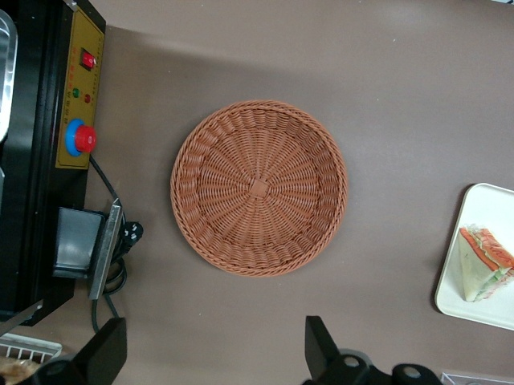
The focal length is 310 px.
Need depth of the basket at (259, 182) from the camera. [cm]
55.4 cm.
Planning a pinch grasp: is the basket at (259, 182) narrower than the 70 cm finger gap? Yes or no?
Yes.
